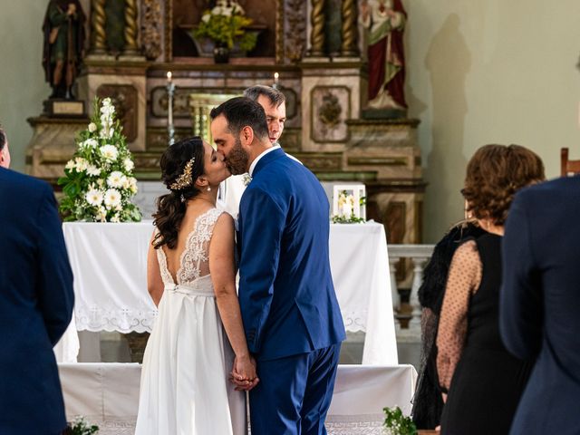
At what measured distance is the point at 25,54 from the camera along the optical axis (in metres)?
12.4

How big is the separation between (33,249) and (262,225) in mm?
924

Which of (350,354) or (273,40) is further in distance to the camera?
(273,40)

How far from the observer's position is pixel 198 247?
11.9 feet

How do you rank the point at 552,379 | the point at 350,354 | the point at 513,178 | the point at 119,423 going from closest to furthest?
the point at 552,379
the point at 513,178
the point at 119,423
the point at 350,354

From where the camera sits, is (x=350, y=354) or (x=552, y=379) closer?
(x=552, y=379)

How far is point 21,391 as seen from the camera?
8.87ft

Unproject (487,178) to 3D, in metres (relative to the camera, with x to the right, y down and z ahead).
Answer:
(0.52, -0.10, 2.76)

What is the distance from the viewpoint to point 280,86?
464 inches

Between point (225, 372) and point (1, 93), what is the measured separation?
9344 millimetres

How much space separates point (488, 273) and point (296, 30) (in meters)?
9.87

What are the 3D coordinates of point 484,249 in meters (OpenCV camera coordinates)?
(0.52, 0.09, 2.77)

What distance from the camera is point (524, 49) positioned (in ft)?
35.0

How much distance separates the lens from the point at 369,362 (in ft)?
20.4

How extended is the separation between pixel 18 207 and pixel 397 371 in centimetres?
266

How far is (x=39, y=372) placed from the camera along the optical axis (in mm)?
2727

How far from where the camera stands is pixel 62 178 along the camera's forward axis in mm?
6520

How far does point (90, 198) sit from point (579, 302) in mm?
4526

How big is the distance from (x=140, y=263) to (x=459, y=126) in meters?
6.49

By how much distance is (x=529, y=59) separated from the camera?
34.6ft

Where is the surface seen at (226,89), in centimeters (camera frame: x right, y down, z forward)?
(-74, -149, 1216)

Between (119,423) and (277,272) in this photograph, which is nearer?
(277,272)

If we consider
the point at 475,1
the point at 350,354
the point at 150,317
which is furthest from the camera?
the point at 475,1
